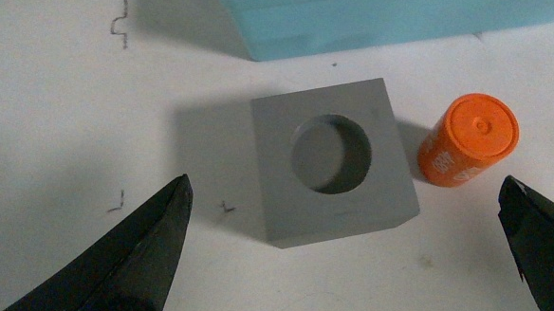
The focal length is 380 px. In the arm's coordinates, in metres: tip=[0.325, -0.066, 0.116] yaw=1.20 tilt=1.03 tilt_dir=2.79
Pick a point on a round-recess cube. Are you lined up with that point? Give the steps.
Round-recess cube: pixel (384, 180)
Where the gripper would land if it went straight down: (318, 261)
Offset right in the image ≈ 0.037 m
Offset up in the image ≈ 0.037 m
Image right, in the arm's axes = (cos(yaw), sin(yaw)) = (cos(1.20), sin(1.20)) = (0.362, 0.932)
Image up, in the arm's axes = (-sin(yaw), cos(yaw)) = (-0.932, 0.362)
Move = offset right × image right + offset up × image up = 0.037 × (0.362, 0.932) + 0.037 × (-0.932, 0.362) = (-0.021, 0.048) m
Target = tip + move = (0.325, -0.066) + (-0.021, 0.048) = (0.304, -0.018) m
Length of the move = √((-0.021)² + 0.048²) = 0.052 m
Lined up (within 0.02 m)? 0.052 ≥ 0.02, so no
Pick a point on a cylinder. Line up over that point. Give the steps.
Cylinder: pixel (469, 139)
Where the gripper would land if it went straight down: (318, 261)
Offset right in the image ≈ 0.090 m
Offset up in the image ≈ 0.061 m
Image right, in the arm's axes = (cos(yaw), sin(yaw)) = (cos(1.20), sin(1.20)) = (0.362, 0.932)
Image up, in the arm's axes = (-sin(yaw), cos(yaw)) = (-0.932, 0.362)
Move = offset right × image right + offset up × image up = 0.090 × (0.362, 0.932) + 0.061 × (-0.932, 0.362) = (-0.024, 0.106) m
Target = tip + move = (0.325, -0.066) + (-0.024, 0.106) = (0.301, 0.040) m
Length of the move = √((-0.024)² + 0.106²) = 0.109 m
Lined up before moving (within 0.02 m)? 0.109 ≥ 0.02, so no
